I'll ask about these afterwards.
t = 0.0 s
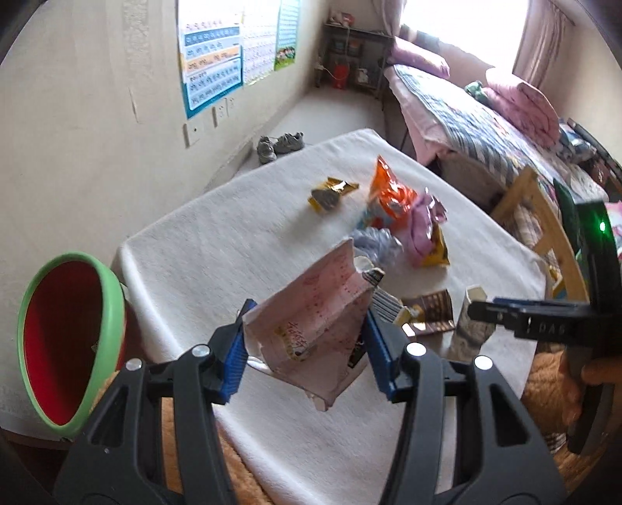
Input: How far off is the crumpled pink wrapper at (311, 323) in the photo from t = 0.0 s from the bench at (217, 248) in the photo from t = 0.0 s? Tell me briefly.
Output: It's about 21.3 cm.
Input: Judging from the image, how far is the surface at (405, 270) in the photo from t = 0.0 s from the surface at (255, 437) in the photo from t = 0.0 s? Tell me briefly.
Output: About 25.7 cm apart.
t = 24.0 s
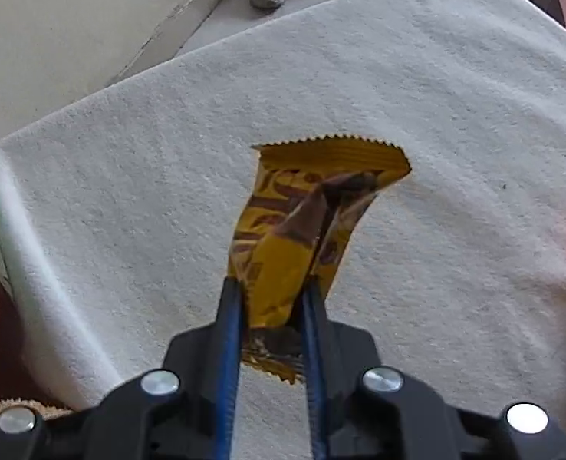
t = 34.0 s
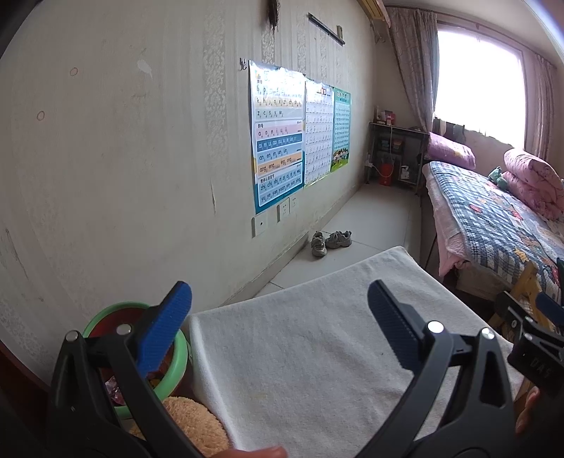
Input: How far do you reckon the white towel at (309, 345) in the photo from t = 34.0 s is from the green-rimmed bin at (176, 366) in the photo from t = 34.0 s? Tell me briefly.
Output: approx 21.8 cm
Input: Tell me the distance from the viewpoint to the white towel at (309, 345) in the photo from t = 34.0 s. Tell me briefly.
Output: Somewhere near 32.3 cm.
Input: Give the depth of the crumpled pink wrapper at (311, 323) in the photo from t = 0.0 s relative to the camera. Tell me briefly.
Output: I'd say 10.1 cm.
